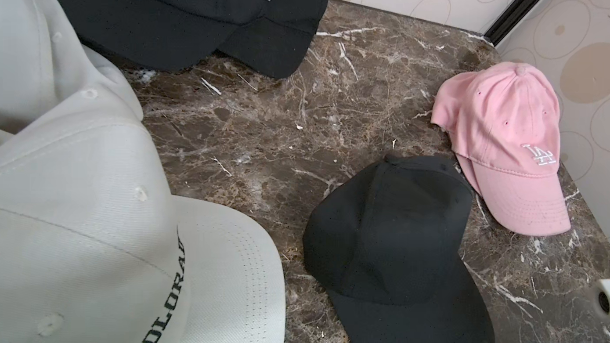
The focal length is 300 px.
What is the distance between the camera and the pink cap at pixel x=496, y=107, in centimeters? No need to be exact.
I'd say 42 cm.

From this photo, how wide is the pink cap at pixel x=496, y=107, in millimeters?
The pink cap at pixel x=496, y=107: about 141 mm.

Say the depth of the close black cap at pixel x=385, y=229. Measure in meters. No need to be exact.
0.25 m.

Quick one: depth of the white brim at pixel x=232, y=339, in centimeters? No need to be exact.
I'd estimate 23 cm.

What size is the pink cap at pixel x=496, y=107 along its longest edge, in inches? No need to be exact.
About 8 in.

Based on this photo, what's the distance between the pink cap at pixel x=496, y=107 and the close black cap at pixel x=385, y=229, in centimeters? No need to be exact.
About 29 cm apart.

